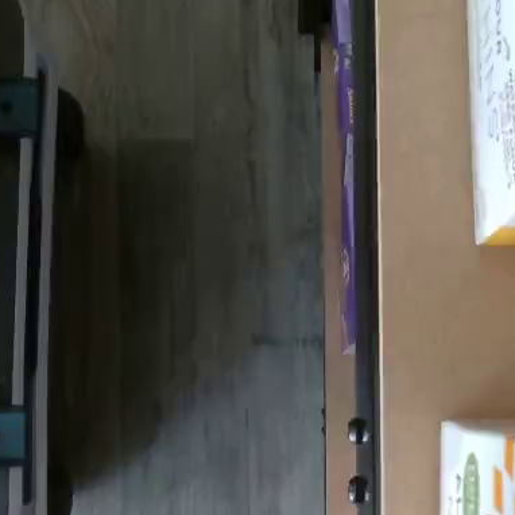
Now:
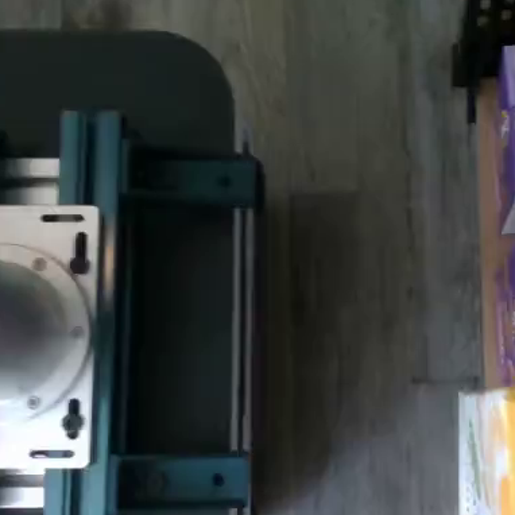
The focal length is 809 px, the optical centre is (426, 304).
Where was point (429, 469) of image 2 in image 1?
[268, 434]
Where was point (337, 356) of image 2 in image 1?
[170, 315]
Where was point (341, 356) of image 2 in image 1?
[175, 315]
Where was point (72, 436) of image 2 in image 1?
out of view
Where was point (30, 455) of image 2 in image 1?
out of view
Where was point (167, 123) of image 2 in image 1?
out of view
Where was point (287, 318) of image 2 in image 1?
[115, 275]
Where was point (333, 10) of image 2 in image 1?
out of view
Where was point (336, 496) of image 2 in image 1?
[167, 464]
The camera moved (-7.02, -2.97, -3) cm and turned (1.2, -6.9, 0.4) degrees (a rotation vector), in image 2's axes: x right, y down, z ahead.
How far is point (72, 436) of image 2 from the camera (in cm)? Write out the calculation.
Match in image 1: out of view, so can't triangulate
Depth ≈ 58.1 cm
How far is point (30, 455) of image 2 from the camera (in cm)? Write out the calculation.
Match in image 1: out of view, so can't triangulate
Depth ≈ 57.6 cm
